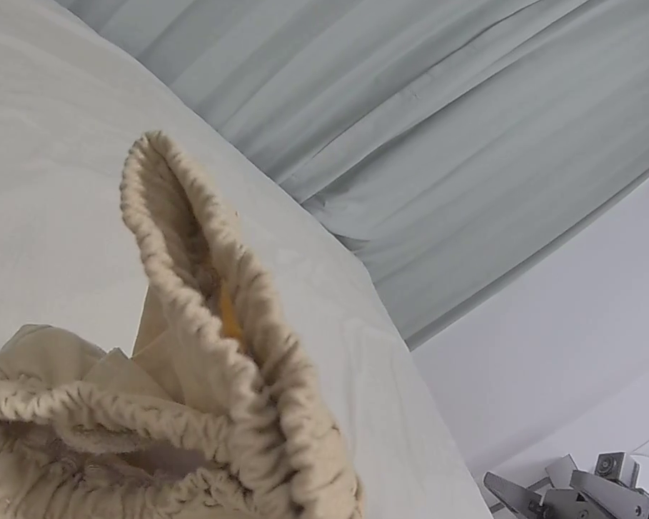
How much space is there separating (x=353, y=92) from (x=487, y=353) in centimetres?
162.8

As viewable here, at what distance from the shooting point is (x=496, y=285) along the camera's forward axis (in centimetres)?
211.2

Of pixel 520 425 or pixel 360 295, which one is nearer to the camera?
pixel 360 295

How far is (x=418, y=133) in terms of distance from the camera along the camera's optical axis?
1.357 m

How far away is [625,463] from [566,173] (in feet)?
5.949

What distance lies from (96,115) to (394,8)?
37.58 inches

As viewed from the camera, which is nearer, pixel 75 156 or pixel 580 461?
pixel 75 156

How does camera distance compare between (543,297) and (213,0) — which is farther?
(543,297)

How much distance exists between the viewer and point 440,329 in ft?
7.245

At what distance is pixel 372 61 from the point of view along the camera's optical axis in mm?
1166

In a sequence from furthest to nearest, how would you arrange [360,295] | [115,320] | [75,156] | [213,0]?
1. [360,295]
2. [213,0]
3. [75,156]
4. [115,320]

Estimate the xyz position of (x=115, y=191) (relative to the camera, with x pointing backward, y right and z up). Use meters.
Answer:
(-0.416, -0.250, 0.091)

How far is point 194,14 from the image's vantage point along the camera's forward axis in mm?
921

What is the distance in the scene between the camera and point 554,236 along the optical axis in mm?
1961

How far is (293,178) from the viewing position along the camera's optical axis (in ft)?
4.425

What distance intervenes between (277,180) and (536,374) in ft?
5.803

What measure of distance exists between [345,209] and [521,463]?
1.816m

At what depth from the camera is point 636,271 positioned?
1.807 metres

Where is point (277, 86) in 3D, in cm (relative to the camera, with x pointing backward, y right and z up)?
(-112.6, -13.8, 54.2)

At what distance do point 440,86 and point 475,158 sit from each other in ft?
1.261

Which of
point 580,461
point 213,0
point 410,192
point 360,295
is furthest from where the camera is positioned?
point 580,461

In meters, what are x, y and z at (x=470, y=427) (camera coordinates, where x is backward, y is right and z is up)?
(-1.983, 0.887, -0.967)

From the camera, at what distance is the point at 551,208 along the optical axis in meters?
1.810
